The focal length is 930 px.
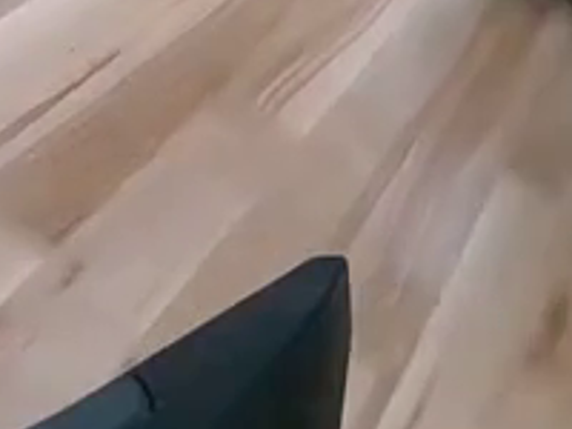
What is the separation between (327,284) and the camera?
0.098m

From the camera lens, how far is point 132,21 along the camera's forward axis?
1.469ft

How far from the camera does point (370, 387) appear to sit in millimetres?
355

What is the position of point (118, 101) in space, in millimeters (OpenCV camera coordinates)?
(-68, -48, 413)

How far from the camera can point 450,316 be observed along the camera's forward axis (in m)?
0.388

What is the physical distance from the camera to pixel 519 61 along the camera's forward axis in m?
0.526

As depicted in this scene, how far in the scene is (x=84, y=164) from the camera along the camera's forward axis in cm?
38.6

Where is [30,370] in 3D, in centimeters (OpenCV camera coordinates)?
(-7.9, 4.9, 32.6)

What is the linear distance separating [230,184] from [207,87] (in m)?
0.057

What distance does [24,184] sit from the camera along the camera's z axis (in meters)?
0.372

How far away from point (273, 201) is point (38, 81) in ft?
0.352

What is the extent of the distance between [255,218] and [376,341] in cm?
7.1

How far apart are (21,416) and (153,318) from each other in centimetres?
5.5

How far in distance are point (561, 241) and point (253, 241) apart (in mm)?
153

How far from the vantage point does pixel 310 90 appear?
453mm

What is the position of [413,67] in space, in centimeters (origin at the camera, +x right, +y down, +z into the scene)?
(6.8, -7.9, 49.0)

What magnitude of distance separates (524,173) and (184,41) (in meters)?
0.178

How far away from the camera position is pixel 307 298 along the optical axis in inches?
3.71
